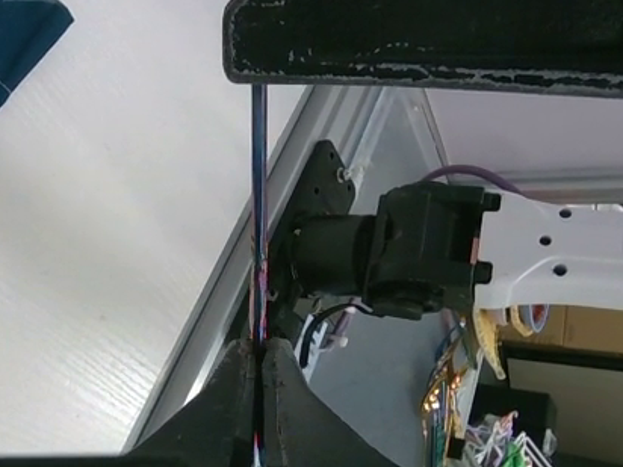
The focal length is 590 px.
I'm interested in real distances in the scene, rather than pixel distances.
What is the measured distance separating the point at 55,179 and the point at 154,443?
23.6 cm

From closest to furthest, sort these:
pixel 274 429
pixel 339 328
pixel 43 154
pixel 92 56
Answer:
1. pixel 274 429
2. pixel 43 154
3. pixel 92 56
4. pixel 339 328

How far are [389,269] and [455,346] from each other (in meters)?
0.482

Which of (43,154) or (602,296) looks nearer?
(43,154)

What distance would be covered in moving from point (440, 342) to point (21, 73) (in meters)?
0.652

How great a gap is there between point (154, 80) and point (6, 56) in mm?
98

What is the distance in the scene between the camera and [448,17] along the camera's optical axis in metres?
0.100

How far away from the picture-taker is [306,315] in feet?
1.563

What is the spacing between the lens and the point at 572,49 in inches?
3.88

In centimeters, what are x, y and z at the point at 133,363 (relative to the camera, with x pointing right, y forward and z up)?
(-10.3, 33.1, -7.5)

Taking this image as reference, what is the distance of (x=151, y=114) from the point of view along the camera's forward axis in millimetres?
343

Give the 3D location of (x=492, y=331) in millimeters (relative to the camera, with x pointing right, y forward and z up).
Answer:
(276, 928, -153)

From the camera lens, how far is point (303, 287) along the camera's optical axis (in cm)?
45.3

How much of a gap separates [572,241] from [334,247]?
152 mm

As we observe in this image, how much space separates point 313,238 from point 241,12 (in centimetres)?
34.0

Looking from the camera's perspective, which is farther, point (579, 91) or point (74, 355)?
point (74, 355)

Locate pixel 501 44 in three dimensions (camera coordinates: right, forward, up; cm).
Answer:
(3.0, 10.0, 3.0)

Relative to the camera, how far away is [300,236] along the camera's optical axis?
0.446m

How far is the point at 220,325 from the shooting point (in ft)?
1.294

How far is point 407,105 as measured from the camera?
66.6 cm

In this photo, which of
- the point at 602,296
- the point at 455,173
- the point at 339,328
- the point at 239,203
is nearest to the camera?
the point at 602,296

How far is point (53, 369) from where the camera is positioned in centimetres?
28.3
